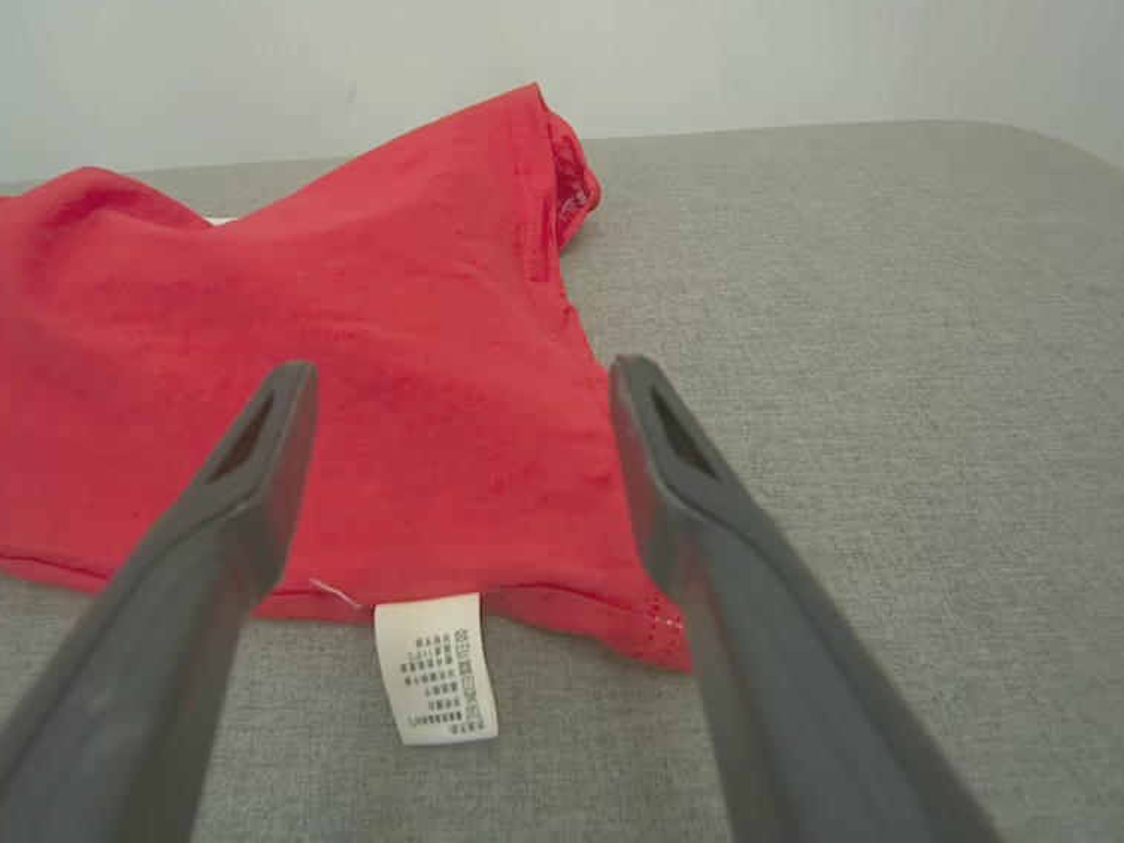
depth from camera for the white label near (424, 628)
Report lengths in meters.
0.169 meters.
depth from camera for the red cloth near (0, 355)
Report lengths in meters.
0.229 meters.
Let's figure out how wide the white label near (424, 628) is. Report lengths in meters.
0.024 meters.
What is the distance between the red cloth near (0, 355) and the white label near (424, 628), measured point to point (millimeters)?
167 millimeters.
